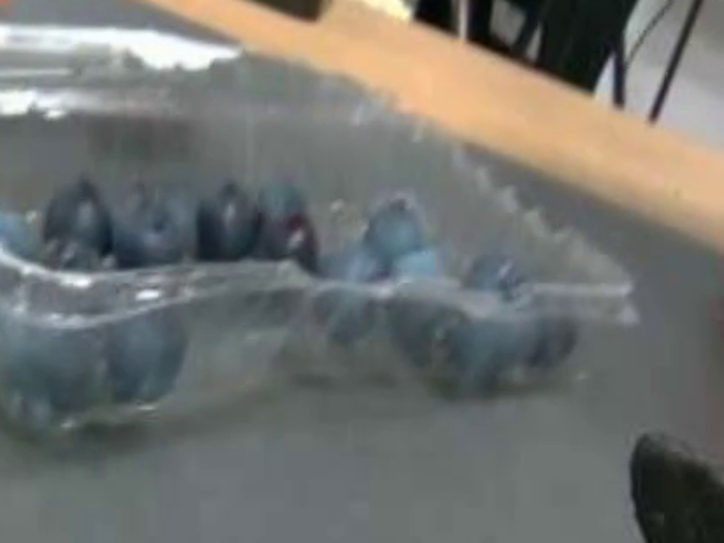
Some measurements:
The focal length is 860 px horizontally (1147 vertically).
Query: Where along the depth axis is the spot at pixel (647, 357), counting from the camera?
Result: Approximately 31.9 centimeters.
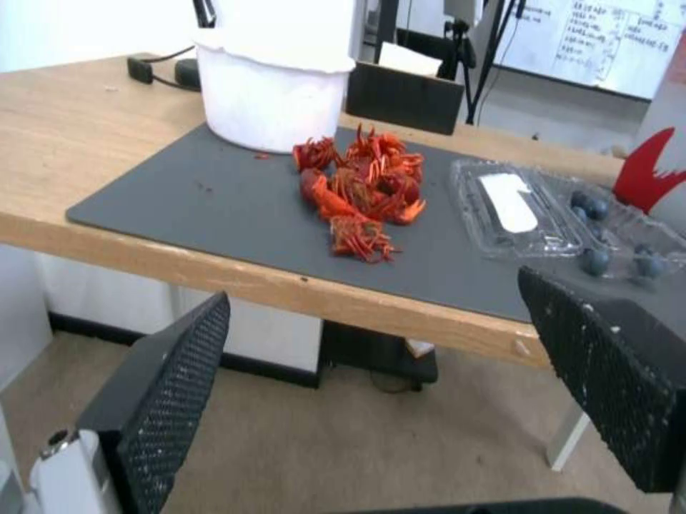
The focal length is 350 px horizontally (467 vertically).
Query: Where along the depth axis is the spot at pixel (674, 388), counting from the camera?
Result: Approximately 6.2 centimeters.
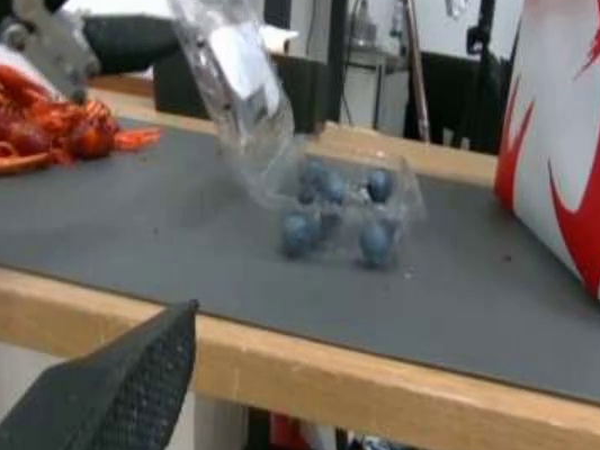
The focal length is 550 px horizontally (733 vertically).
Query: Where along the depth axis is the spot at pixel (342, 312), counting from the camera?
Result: Approximately 28.1 centimeters.
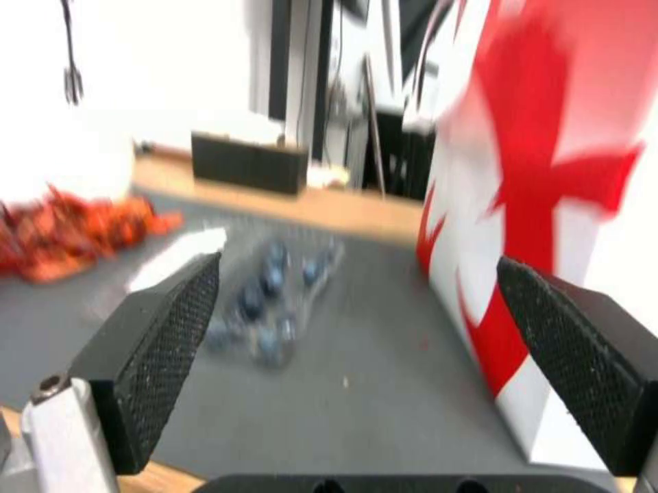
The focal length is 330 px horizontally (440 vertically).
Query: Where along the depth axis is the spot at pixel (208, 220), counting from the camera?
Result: Approximately 52.0 centimeters.
